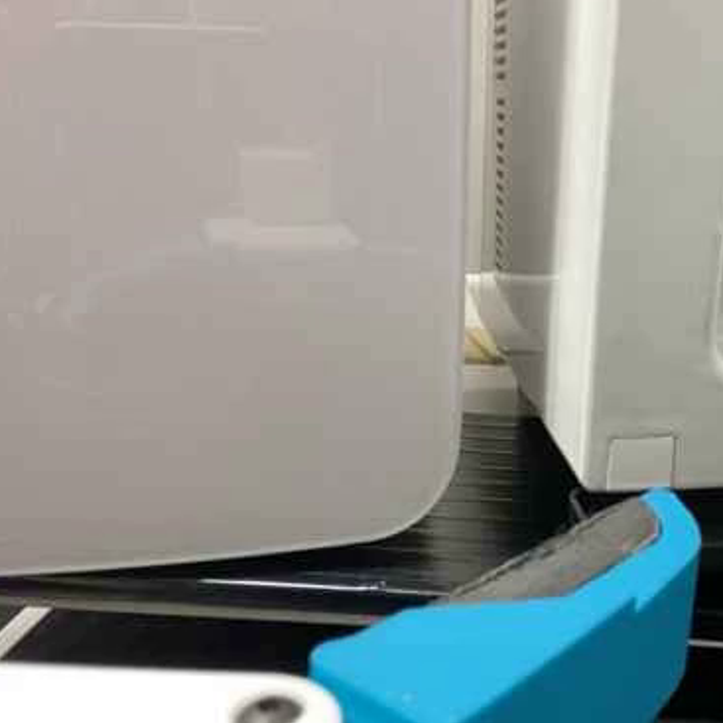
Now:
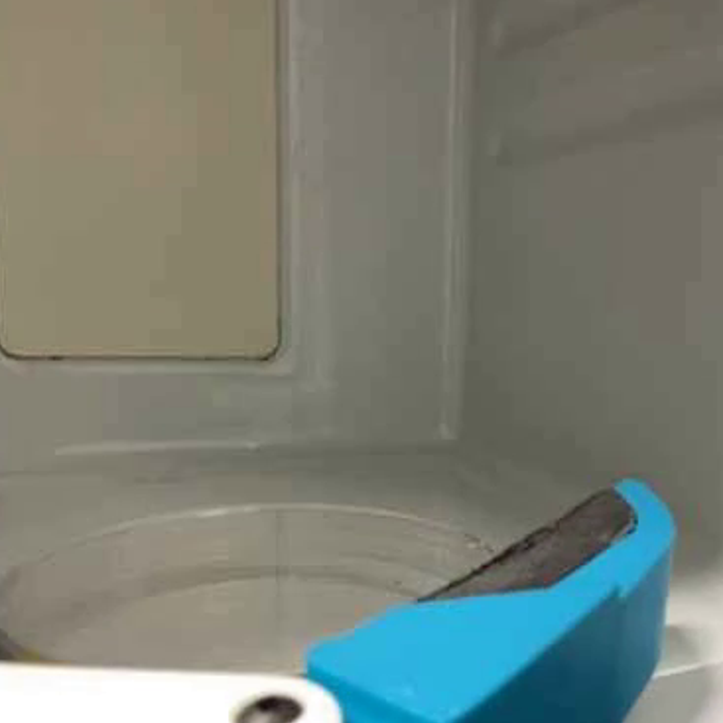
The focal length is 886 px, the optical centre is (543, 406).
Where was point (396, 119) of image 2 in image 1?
out of view
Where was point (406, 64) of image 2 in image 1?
out of view
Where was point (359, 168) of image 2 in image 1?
out of view
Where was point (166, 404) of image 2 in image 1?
out of view
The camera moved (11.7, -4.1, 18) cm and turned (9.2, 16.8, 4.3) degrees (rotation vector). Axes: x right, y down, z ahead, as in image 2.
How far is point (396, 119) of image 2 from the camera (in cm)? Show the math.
Same point in image 1: out of view, so can't triangulate
Estimated depth ≈ 36.0 cm
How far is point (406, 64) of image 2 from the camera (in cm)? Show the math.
Same point in image 1: out of view, so can't triangulate
Estimated depth ≈ 35.8 cm
